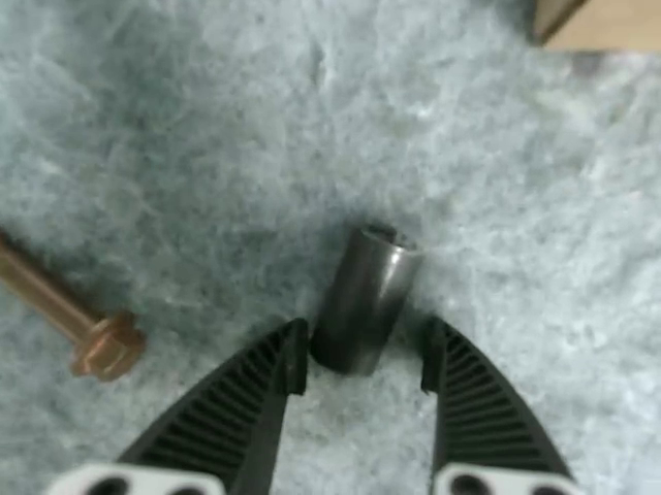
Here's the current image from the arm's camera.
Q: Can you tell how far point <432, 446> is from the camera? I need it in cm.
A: Depth: 12.0 centimeters.
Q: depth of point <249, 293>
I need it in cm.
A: About 12.2 centimeters from the camera.
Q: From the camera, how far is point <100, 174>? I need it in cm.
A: About 12.3 centimeters.
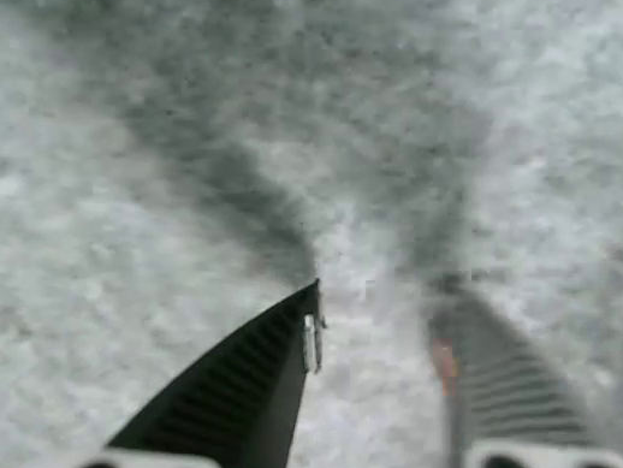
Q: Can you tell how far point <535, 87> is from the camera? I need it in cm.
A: Depth: 10.0 centimeters.
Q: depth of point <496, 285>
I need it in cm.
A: About 12.1 centimeters from the camera.
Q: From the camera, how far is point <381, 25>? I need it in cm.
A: About 9.9 centimeters.
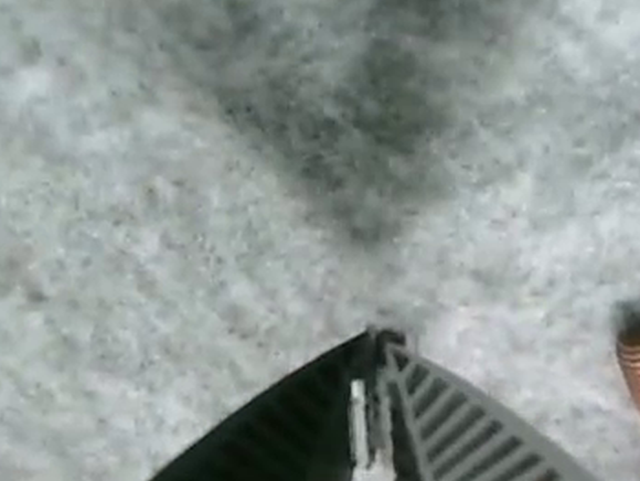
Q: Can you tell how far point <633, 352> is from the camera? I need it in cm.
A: Depth: 12.8 centimeters.
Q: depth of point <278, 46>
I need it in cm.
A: About 11.9 centimeters from the camera.
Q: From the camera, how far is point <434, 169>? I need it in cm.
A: About 12.3 centimeters.
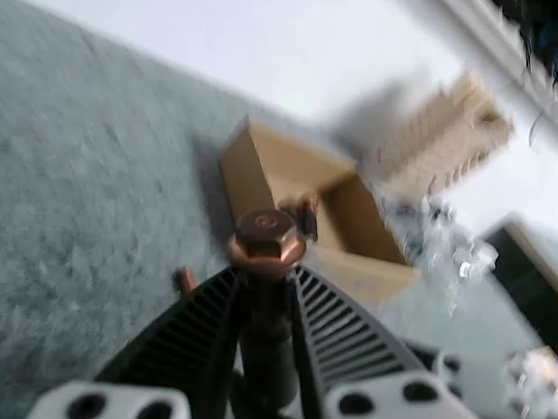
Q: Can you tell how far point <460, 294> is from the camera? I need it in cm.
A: Depth: 51.1 centimeters.
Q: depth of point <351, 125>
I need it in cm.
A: About 63.2 centimeters from the camera.
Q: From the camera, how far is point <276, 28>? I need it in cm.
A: About 46.9 centimeters.
